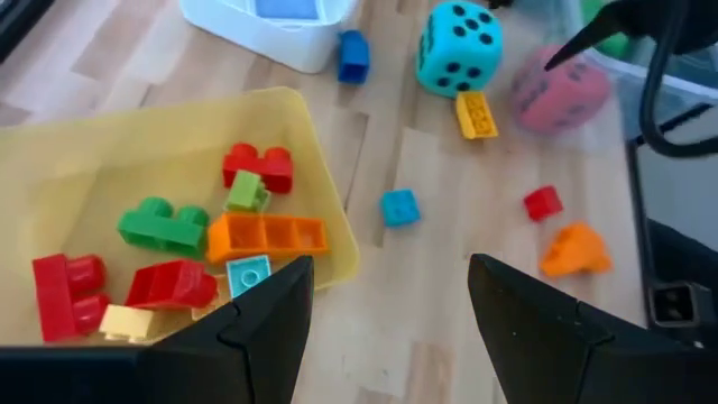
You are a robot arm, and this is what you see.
[request] Work out whether the point at <286, 64> or the point at <378, 348> is the more distant one. Use a full sentence.
[reply] Of the two, the point at <286, 64> and the point at <378, 348>, the farther is the point at <286, 64>.
[request] what is distance of the point at <576, 120> to the camera
Use a full sentence.
[reply] The camera sees the point at <576, 120> at a depth of 43.6 cm.
[request] From where this photo was taken, how far away is the point at <617, 284>? Use a full sentence.
[reply] The picture puts the point at <617, 284> at a depth of 42.1 cm.
